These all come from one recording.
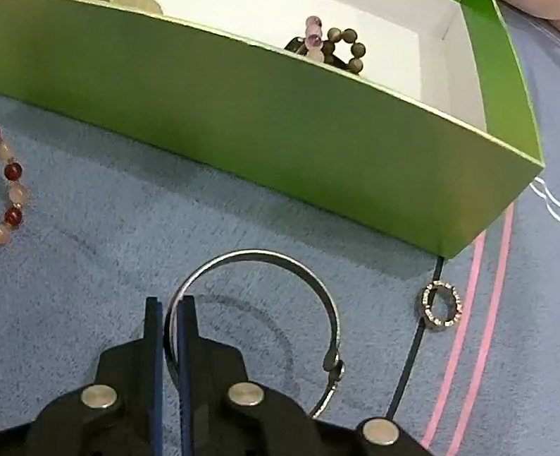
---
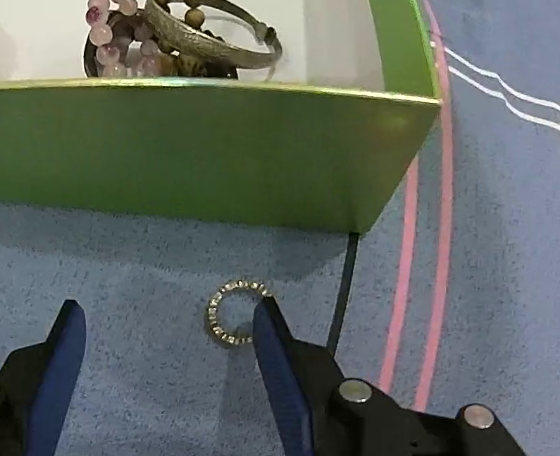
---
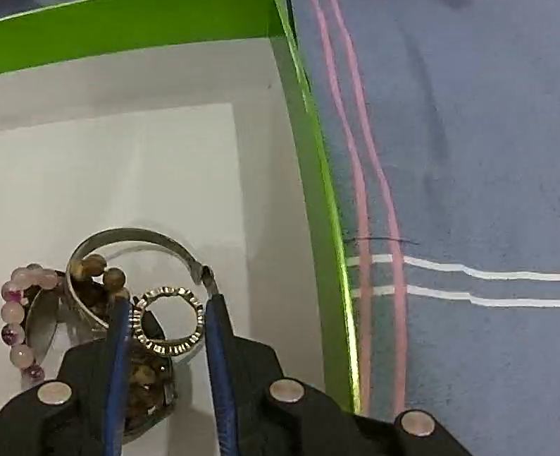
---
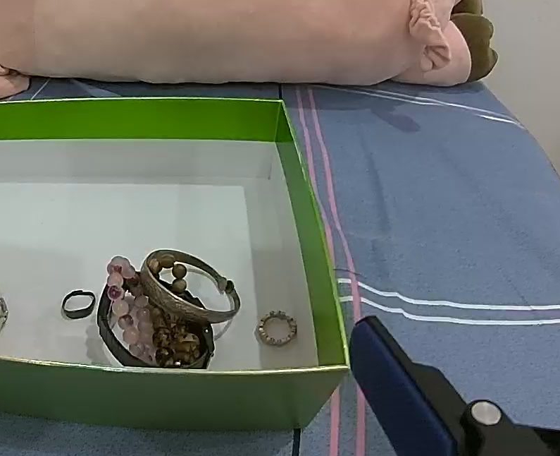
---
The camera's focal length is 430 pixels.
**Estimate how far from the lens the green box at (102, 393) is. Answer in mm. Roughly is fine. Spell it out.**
One hundred sixty millimetres.

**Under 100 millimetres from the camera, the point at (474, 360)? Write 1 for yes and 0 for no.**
0

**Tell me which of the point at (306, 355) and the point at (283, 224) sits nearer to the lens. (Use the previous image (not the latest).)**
The point at (306, 355).

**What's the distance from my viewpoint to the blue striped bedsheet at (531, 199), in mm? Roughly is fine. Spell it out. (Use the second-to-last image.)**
Two hundred nine millimetres.

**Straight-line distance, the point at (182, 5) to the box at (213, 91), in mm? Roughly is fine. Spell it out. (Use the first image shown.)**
One hundred forty-five millimetres.

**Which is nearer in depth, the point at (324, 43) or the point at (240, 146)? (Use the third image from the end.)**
The point at (240, 146).

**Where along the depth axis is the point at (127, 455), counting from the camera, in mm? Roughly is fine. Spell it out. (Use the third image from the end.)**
One hundred nineteen millimetres.

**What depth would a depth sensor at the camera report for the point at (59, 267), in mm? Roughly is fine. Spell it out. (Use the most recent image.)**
Two hundred fifty-six millimetres.

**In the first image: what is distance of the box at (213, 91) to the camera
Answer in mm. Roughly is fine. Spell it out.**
One hundred fifty-five millimetres.

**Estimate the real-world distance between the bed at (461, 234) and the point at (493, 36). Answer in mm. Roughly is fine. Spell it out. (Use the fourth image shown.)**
Five hundred twenty-four millimetres.

